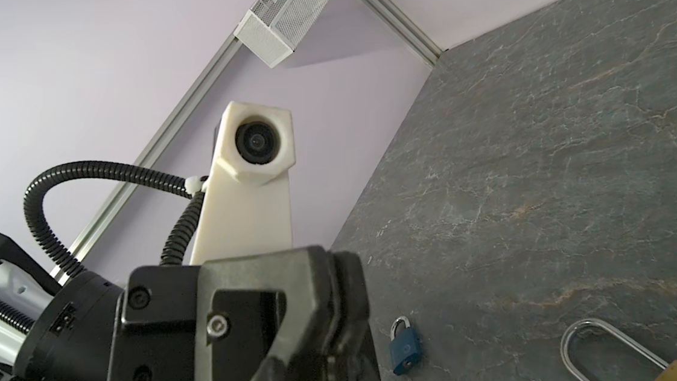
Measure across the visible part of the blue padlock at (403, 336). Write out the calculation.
True size ≈ 6.8 cm
Edge pixels: (401, 316), (408, 370)
Size in the image = sqrt((408 - 401)^2 + (370 - 316)^2) = 54 px
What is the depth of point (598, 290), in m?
0.334
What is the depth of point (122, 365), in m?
0.139
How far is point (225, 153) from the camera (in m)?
0.181
